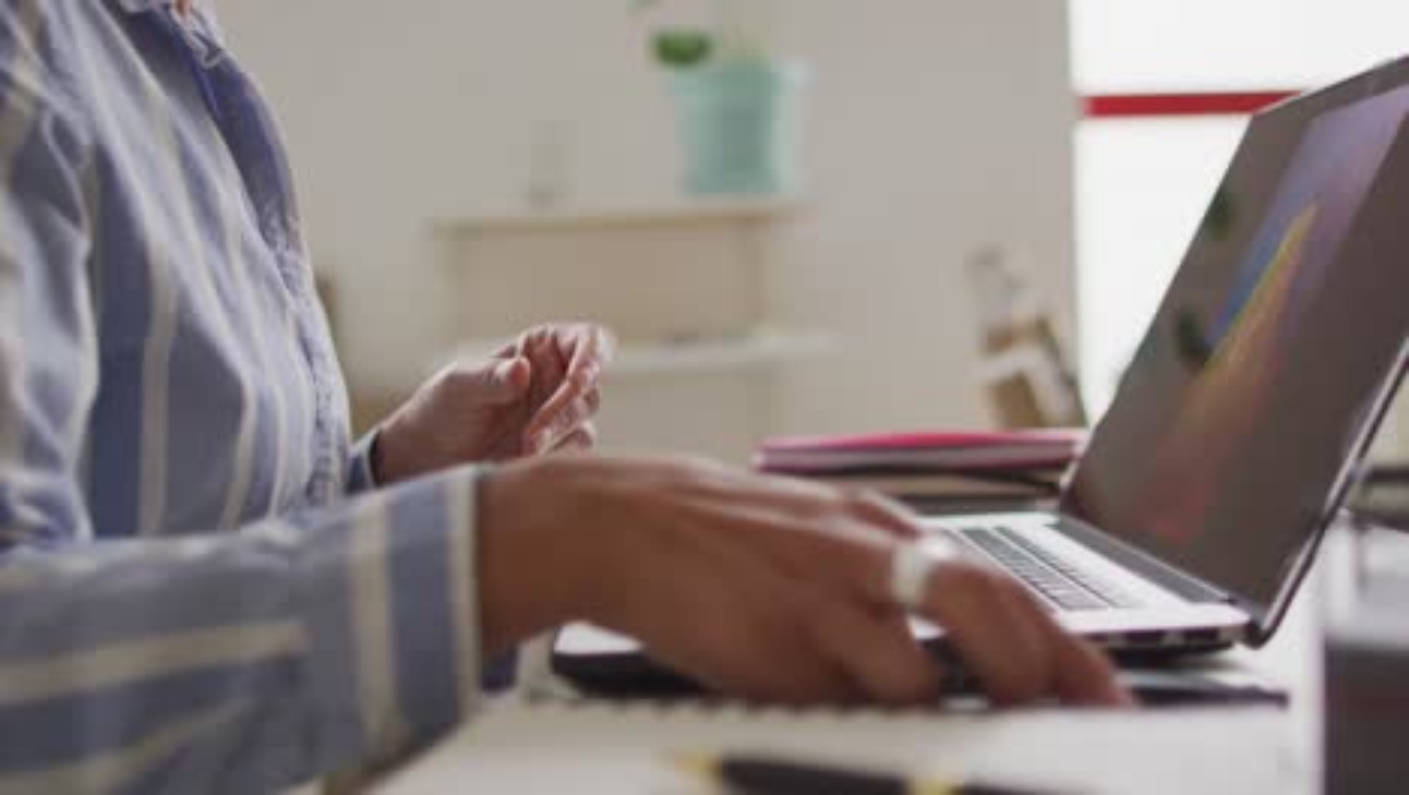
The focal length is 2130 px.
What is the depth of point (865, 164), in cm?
277.3
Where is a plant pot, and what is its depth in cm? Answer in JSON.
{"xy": [742, 127], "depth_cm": 250.2}
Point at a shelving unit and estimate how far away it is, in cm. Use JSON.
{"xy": [648, 308], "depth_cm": 267.2}
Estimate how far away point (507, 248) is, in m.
2.609
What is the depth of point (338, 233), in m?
2.725
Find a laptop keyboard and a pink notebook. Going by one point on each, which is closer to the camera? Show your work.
Laptop keyboard: pixel (1046, 570), depth ≈ 99.1 cm
Pink notebook: pixel (922, 450), depth ≈ 131.2 cm
Comparison: 99.1 < 131.2
Answer: laptop keyboard
